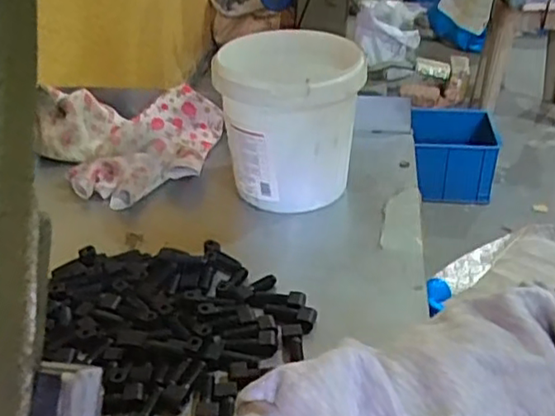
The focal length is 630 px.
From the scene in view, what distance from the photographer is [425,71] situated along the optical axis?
2800 mm

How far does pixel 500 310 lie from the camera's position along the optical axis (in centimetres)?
32.0

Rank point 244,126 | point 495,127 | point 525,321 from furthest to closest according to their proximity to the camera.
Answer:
point 495,127 → point 244,126 → point 525,321

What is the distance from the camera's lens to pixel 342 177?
1.763 ft

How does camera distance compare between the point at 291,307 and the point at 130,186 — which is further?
the point at 130,186

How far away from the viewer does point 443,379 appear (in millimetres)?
279

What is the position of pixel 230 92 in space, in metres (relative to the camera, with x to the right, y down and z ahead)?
(-0.036, -0.088, 0.484)

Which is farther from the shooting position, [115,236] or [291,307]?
[115,236]

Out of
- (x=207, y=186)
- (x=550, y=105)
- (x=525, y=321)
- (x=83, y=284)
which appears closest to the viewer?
(x=525, y=321)

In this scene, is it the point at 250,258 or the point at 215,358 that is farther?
the point at 250,258

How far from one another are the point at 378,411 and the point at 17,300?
0.182m

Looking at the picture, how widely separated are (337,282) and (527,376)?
0.190 metres

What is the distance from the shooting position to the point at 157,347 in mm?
392

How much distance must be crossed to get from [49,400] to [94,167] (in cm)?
46.0

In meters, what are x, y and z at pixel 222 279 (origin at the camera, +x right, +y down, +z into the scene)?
(-0.040, 0.052, 0.455)

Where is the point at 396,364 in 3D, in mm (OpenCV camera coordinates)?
(56, 74, 297)

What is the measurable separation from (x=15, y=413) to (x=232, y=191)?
44.9 centimetres

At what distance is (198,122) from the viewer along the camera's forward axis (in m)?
0.638

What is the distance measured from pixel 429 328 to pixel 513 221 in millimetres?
1908

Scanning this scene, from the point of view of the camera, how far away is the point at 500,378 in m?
0.287

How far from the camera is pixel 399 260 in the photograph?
0.479 m

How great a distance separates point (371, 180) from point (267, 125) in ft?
0.438

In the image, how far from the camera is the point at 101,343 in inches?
15.87
